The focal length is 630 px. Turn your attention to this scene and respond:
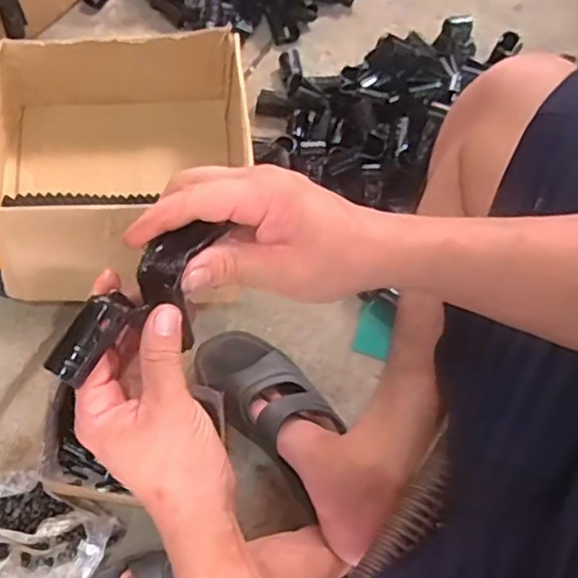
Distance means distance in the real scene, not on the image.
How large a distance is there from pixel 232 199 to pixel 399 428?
1.159 ft

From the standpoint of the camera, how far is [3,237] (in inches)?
28.89

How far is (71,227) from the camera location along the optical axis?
2.394ft

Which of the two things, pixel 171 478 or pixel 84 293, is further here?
pixel 84 293

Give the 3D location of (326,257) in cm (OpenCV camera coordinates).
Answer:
(1.8, -1.6, 36.9)

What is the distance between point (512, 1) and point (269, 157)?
53.6 cm

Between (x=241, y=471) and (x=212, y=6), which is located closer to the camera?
(x=241, y=471)

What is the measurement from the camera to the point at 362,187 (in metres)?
0.91

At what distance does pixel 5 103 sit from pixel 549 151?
2.352 feet

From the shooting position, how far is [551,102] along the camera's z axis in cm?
55.9

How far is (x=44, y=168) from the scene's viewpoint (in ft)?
2.88

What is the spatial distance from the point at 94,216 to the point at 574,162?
479 mm

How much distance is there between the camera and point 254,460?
2.532 feet

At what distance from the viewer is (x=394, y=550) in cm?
56.3

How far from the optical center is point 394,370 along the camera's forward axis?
622 millimetres

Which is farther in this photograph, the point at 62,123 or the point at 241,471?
the point at 62,123

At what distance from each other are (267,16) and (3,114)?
1.467ft

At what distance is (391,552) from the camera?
56.2 centimetres

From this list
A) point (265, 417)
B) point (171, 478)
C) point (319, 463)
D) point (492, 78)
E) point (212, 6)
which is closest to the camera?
point (171, 478)

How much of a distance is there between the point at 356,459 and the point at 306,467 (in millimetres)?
59

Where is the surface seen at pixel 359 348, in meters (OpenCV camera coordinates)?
(0.087, 0.081, 0.857)

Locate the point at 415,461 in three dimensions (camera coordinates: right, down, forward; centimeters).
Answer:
(11.7, 16.9, 62.7)

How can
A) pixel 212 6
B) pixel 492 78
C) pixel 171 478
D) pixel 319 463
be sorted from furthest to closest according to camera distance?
1. pixel 212 6
2. pixel 319 463
3. pixel 492 78
4. pixel 171 478
